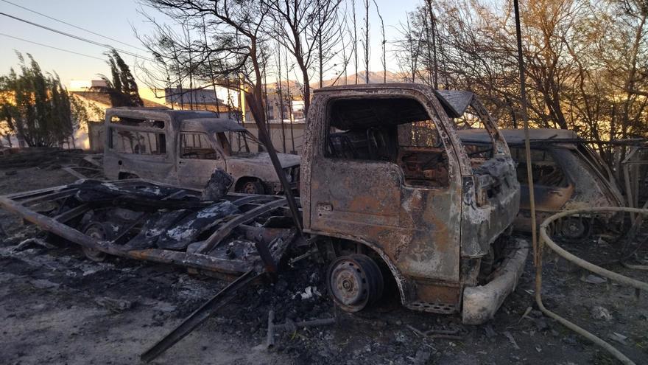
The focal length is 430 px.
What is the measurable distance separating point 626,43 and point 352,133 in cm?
693

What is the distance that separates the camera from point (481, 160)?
461 centimetres

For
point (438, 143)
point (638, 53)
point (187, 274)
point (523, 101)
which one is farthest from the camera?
point (638, 53)

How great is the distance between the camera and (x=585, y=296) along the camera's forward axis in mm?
4496

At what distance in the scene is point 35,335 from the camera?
3752mm

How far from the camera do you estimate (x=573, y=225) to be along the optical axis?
6215mm

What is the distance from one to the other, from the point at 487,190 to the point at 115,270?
4329 millimetres

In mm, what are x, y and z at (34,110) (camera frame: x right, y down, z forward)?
(-12389, -3054, 18531)

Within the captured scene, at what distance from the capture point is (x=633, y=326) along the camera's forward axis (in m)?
3.85

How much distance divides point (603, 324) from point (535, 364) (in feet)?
3.78

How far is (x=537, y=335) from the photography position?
3641 millimetres

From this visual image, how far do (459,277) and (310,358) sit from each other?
1.31 m

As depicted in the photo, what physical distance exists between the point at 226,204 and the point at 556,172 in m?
4.64

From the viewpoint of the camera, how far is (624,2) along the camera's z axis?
8133mm

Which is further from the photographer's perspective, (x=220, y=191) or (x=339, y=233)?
(x=220, y=191)

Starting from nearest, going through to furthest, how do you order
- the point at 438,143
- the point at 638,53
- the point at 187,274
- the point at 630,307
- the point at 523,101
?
the point at 523,101 → the point at 630,307 → the point at 187,274 → the point at 438,143 → the point at 638,53

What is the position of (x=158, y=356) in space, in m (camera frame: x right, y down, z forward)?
(-1.29, 1.35, 3.38)

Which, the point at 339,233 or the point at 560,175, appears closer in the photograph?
the point at 339,233

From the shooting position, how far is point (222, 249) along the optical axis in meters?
4.73

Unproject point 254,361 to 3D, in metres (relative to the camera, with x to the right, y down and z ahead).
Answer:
(-0.53, 1.37, 3.32)

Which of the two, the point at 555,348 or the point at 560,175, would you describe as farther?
the point at 560,175

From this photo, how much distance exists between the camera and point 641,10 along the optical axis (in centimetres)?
790

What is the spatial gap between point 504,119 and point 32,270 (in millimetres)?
9754
